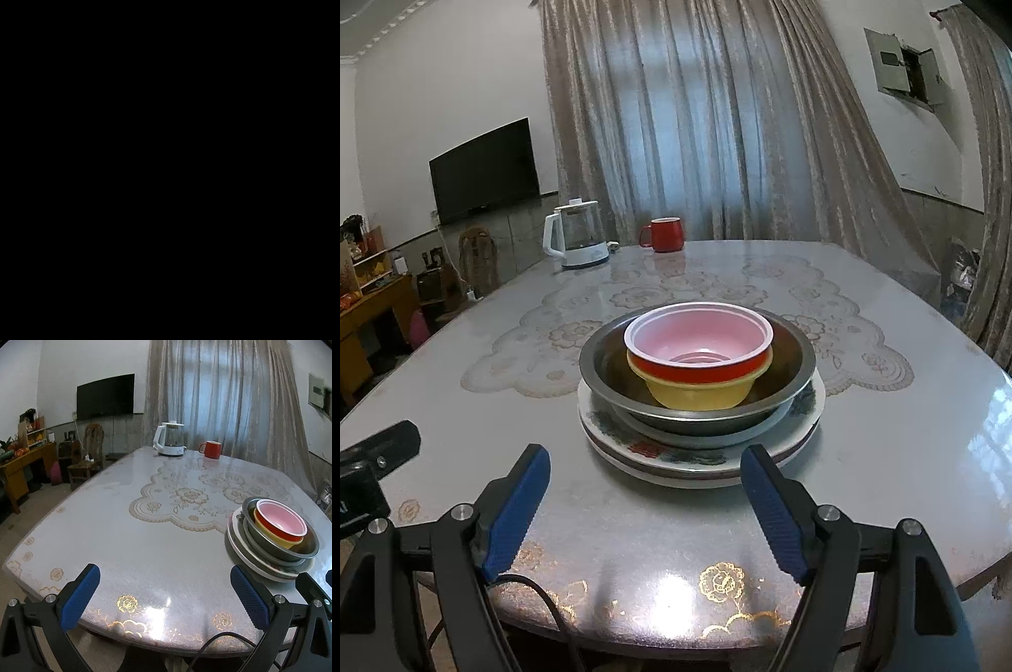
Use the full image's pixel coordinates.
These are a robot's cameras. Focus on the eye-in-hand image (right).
Query: distance from the yellow bowl located at (x=695, y=390) to the point at (x=726, y=210)?
(a) 1.885m (b) 0.871m (c) 0.592m (d) 1.282m
Result: a
Query: the yellow bowl located at (x=695, y=390) further from lens than the red mug located at (x=665, y=233)
(a) No (b) Yes
Result: a
Query: How far does the camera sit from the white kettle located at (x=577, y=244)?
(a) 0.400m (b) 1.491m (c) 0.772m
Result: c
Query: Straight-line distance, the point at (x=398, y=493) to the point at (x=596, y=468)?
(a) 0.200m (b) 0.098m
Result: a
Query: I'd like the distance from the camera to the point at (x=596, y=468).
(a) 0.115m (b) 0.030m (c) 0.058m (d) 0.225m
Result: d
